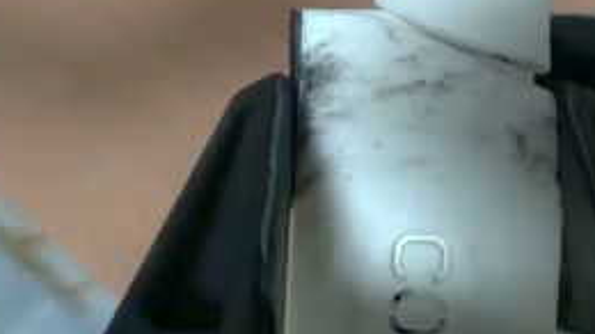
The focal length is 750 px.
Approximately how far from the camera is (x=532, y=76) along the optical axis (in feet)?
0.419

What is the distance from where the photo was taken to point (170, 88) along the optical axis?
2.079ft

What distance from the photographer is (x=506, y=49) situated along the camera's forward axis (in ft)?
0.421

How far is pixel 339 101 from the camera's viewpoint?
0.128 meters

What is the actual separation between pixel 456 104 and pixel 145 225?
0.444m

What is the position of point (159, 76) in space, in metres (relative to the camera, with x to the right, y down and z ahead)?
(-0.117, -0.078, 0.647)

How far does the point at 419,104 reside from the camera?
125 millimetres

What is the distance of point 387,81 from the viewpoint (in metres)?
0.127

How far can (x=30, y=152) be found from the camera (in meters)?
0.618

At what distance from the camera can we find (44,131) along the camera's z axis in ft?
2.069

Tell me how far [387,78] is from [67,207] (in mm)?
483

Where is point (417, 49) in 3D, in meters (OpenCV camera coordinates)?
(0.021, -0.021, 0.129)

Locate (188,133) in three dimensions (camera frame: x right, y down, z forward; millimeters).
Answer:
(-84, -27, 595)

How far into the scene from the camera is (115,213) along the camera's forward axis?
0.558m

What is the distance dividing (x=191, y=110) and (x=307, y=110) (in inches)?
19.44
